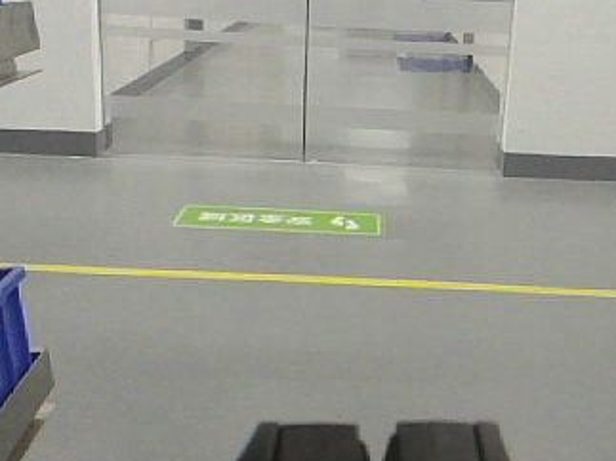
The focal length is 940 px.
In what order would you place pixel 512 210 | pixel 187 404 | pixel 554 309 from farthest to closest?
1. pixel 512 210
2. pixel 554 309
3. pixel 187 404

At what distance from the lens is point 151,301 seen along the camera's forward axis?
8.767 ft

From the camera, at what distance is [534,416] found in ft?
6.836

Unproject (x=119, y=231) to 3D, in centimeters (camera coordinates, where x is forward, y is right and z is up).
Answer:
(327.7, -64.3, -0.3)

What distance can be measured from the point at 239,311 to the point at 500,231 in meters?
1.194

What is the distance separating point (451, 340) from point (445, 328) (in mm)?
74

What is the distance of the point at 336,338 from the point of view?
2452 millimetres

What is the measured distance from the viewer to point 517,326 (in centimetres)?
256.6

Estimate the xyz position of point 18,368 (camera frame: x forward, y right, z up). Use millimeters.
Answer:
(1411, -420, -201)

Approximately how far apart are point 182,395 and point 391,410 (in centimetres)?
47.1

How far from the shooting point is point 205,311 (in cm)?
260.4

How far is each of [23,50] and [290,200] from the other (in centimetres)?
239.3

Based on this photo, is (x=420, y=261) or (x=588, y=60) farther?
(x=588, y=60)

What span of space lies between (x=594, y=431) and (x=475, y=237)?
53.72 inches

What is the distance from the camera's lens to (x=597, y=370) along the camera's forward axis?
2.308m

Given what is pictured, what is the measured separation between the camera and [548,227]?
3449 mm

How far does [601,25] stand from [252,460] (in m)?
4.211

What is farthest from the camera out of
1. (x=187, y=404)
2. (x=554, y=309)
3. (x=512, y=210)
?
(x=512, y=210)

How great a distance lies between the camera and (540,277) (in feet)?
9.644

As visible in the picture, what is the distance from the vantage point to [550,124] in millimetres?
4155

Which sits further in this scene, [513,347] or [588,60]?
[588,60]

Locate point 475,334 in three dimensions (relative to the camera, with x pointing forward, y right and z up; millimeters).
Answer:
(2502, 450, -278)
